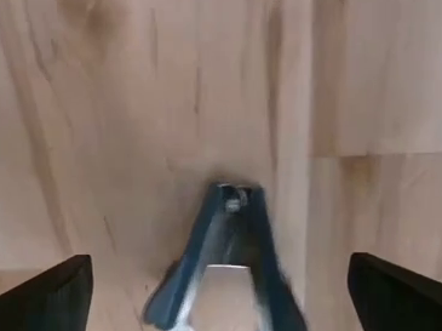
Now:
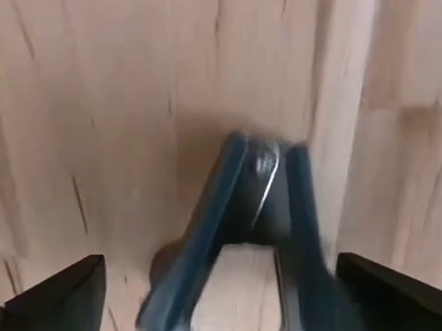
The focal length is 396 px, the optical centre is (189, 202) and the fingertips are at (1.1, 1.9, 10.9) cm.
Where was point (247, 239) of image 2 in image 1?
[227, 261]
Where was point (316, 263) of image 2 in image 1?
[276, 278]
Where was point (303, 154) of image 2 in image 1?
[261, 195]
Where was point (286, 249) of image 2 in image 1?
[256, 268]
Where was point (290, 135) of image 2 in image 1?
[260, 182]
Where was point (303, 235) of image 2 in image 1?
[266, 256]
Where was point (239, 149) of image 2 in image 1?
[216, 193]
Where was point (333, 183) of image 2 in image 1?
[297, 217]
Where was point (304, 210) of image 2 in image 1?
[266, 236]
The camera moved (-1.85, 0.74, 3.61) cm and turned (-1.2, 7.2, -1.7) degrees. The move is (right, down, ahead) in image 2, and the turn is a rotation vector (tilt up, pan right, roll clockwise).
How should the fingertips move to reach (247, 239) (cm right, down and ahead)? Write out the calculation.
Same point in image 1: (227, 261)
Lens distortion: small
Corrected for the turn = (227, 261) rotated by (1.2, -7.2, 1.7) degrees = (175, 253)
Disparity in x = 175 - 247 = -72 px
Pixels from centre = 175 - 189 = -14 px
Depth = (focal length · move right - pixels from centre · move ahead) / disparity = (396 · (-1.85) - (-14) · 3.61) / (-72) = (-732.6 - (-50.54)) / (-72) = -682.06 / (-72) = 9.5 cm
Right of the camera = (x - centre x) · depth / focal length = (247 - 189) · 9.5 / 396 = 1.4 cm
Down from the camera = (y - centre y) · depth / focal length = (239 - 202) · 9.5 / 396 = 0.9 cm
Offset = (right, down, depth) - fingertips = (1.4, 0.9, 9.5) - (1.1, 1.9, 10.9) = (0.3, -1.0, -1.4) cm
Would the fingertips close on that exact spot? maybe
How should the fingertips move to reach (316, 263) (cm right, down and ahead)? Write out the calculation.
Same point in image 1: (276, 278)
Lens distortion: small
Corrected for the turn = (276, 278) rotated by (1.2, -7.2, 1.7) degrees = (223, 270)
Disparity in x = 223 - 316 = -93 px
Pixels from centre = 223 - 189 = 34 px
Depth = (focal length · move right - pixels from centre · move ahead) / disparity = (396 · (-1.85) - 34 · 3.61) / (-93) = (-732.6 - 122.74) / (-93) = -855.34 / (-93) = 9.2 cm
Right of the camera = (x - centre x) · depth / focal length = (316 - 189) · 9.2 / 396 = 3.0 cm
Down from the camera = (y - centre y) · depth / focal length = (263 - 202) · 9.2 / 396 = 1.4 cm
Offset = (right, down, depth) - fingertips = (3.0, 1.4, 9.2) - (1.1, 1.9, 10.9) = (1.9, -0.5, -1.7) cm
Would the fingertips close on that exact spot? maybe
